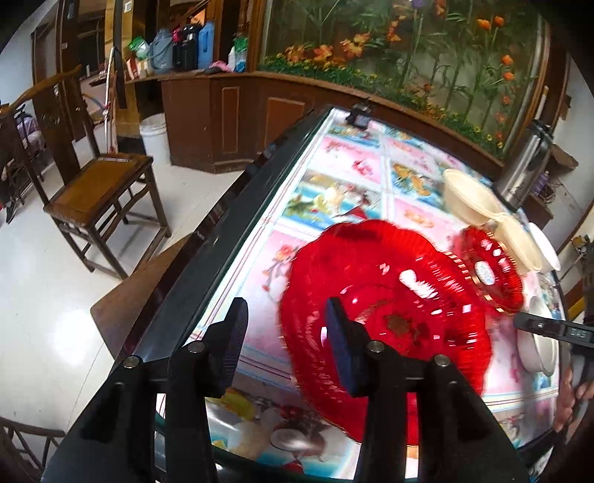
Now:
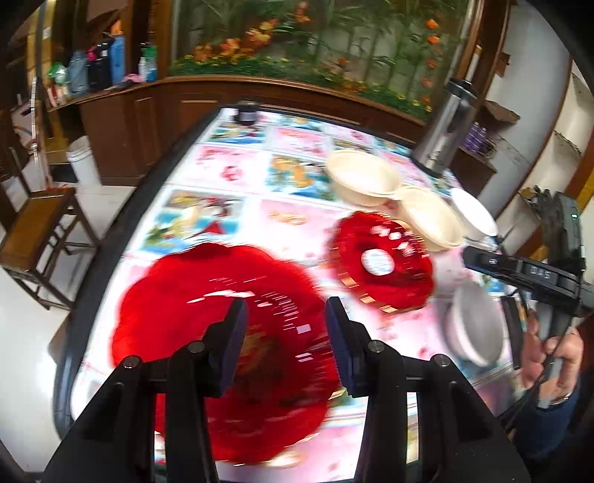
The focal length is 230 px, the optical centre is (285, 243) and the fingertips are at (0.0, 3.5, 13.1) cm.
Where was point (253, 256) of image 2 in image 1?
[419, 242]
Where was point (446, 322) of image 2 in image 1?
[518, 338]
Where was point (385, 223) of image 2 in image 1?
[490, 240]
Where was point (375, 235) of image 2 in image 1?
[483, 250]
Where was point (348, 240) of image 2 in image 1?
[469, 250]
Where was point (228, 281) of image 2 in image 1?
[398, 261]
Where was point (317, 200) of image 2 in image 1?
[437, 209]
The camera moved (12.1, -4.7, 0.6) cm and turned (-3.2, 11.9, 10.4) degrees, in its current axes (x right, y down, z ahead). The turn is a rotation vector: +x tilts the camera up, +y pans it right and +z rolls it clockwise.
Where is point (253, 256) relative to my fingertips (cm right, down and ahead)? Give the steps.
In image 1: (419, 242)
Lens distortion: too large to triangulate
Depth by eye ≈ 23.1 cm
Right of the camera = (x - centre x) × depth / focal length = (253 - 285) × 23.1 / 230 = -3.2 cm
Down from the camera = (y - centre y) × depth / focal length = (256 - 243) × 23.1 / 230 = 1.3 cm
Offset = (right, down, depth) - fingertips = (-3.2, 1.3, 23.1) - (0.0, 3.5, 13.1) = (-3.2, -2.2, 10.0) cm
Between the fingers? no
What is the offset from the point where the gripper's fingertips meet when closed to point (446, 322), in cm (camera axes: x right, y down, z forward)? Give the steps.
In image 1: (518, 338)
Lens distortion: too large to triangulate
Depth by eye ≈ 24.8 cm
Right of the camera ≈ 22.4 cm
Down from the camera ≈ 11.0 cm
Offset = (right, down, depth) - fingertips = (22.4, 11.0, 24.8) - (0.0, 3.5, 13.1) = (22.4, 7.5, 11.7) cm
Between the fingers? no
